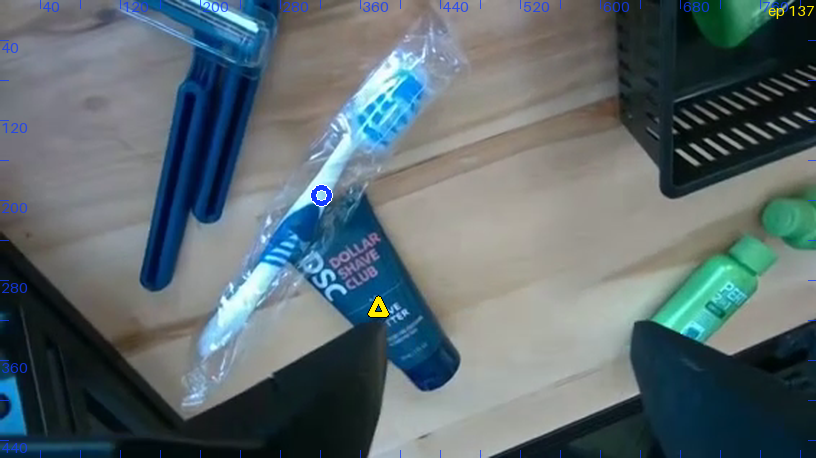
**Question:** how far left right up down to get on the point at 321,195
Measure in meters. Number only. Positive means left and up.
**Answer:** [0.069, 0.016]

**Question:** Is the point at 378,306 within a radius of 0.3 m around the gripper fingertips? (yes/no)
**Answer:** yes

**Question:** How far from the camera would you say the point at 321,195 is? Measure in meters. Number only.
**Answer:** 0.190

